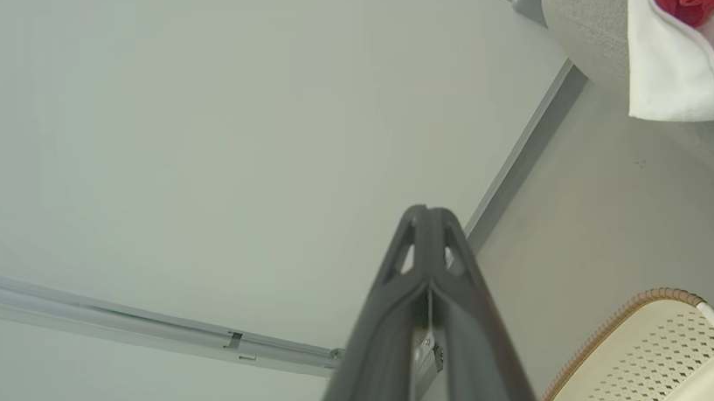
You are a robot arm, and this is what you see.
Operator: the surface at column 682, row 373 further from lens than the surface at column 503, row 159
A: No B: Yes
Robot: A: No
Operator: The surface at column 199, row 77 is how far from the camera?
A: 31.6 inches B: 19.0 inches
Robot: A: 31.6 inches
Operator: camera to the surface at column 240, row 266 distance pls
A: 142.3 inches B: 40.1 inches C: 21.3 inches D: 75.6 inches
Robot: B: 40.1 inches
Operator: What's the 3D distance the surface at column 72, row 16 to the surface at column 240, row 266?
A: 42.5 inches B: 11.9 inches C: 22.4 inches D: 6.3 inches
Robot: C: 22.4 inches
